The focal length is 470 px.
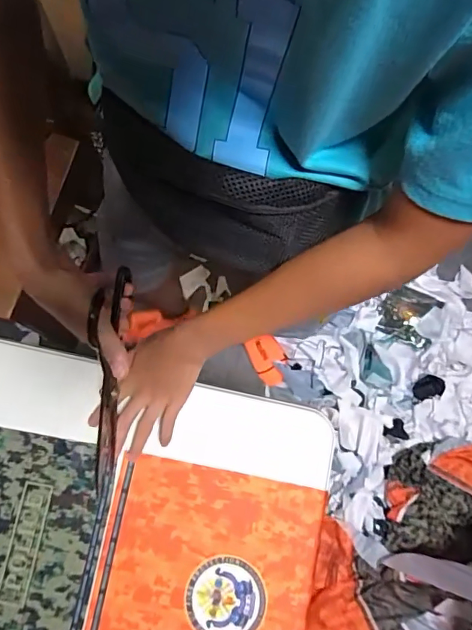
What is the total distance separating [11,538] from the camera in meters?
0.539

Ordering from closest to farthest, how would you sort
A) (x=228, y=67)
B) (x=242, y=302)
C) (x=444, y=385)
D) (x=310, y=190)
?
(x=228, y=67) < (x=310, y=190) < (x=242, y=302) < (x=444, y=385)

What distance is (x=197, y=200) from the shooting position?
1.461 feet

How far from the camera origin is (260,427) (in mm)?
572

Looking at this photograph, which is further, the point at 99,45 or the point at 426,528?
the point at 426,528

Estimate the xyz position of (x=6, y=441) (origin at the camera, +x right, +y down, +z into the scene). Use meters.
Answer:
(-0.275, 0.152, 0.563)

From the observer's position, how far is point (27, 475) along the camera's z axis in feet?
1.824

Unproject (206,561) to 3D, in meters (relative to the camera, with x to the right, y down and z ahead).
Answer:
(-0.033, 0.278, 0.530)

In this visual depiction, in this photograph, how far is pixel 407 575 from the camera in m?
1.099

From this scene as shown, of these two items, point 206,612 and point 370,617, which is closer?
point 206,612

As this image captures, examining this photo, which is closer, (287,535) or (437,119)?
(437,119)

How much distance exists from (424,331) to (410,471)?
1.241ft

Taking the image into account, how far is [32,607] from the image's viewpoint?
0.522 m

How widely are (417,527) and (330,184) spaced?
3.524ft

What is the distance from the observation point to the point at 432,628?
3.577 ft

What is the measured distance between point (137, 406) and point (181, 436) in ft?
0.228

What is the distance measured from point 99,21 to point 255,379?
1116 mm

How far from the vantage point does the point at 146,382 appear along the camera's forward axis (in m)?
0.525

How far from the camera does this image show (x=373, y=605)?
1.108 meters

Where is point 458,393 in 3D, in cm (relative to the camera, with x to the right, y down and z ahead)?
(59.2, 20.8, 124.7)

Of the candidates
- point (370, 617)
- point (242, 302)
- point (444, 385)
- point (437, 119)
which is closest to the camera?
point (437, 119)

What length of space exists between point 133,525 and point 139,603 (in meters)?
0.081

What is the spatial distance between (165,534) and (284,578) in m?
0.142
